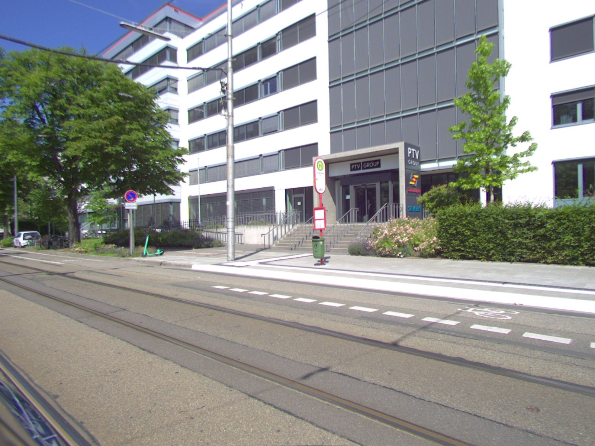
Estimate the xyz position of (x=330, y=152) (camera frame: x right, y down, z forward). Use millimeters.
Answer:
(2352, -4888, 26224)

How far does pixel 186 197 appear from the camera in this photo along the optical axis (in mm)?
39213

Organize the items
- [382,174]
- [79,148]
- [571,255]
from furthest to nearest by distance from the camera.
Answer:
[382,174] > [79,148] > [571,255]

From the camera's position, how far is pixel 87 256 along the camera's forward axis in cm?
2267

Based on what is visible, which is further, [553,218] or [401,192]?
[401,192]

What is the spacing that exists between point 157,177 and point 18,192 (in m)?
29.5

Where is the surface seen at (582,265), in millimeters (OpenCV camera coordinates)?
(8069, 1160, 10173)

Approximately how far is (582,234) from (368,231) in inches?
325

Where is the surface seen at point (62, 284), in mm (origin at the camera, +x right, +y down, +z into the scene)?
(-6464, 1655, 10515)

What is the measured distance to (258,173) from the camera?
31.6 meters

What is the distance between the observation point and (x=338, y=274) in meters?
10.3

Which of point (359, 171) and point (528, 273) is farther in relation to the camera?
point (359, 171)

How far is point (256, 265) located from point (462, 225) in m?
7.26

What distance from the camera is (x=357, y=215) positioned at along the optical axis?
2322 centimetres

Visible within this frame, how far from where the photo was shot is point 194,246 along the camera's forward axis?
2386cm

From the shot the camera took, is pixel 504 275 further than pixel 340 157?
No

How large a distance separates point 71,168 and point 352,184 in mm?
18352

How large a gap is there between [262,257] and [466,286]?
10.9 metres

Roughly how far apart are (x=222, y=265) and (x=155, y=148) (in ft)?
44.6

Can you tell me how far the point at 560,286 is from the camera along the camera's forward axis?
7302 millimetres

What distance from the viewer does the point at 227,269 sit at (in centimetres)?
1305

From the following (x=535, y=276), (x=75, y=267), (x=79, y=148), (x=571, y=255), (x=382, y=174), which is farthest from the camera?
(x=382, y=174)

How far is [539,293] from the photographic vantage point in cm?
673
